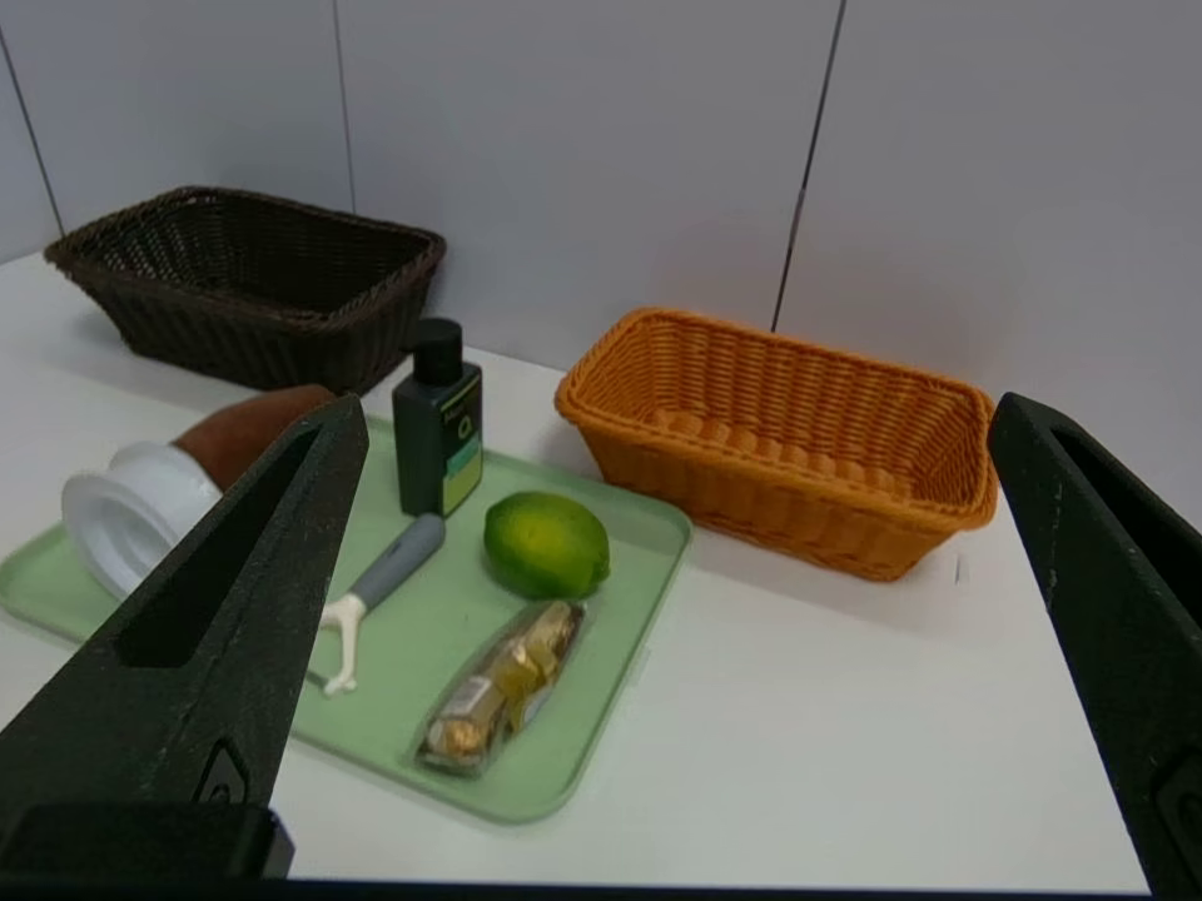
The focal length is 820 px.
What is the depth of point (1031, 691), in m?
0.49
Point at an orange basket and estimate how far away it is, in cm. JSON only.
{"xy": [813, 448], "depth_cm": 67.2}
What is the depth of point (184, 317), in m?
0.64
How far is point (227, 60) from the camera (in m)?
0.72
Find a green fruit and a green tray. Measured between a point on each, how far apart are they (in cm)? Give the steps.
Green fruit: at (545, 536), depth ≈ 47.8 cm
Green tray: at (445, 611), depth ≈ 50.2 cm
Offset in the image plane ≈ 8.0 cm
Depth offset = 50.2 - 47.8 = 2.4 cm
Distance = √(offset in the image plane² + depth offset²) = √(8.0² + 2.4²) = 8.4 cm
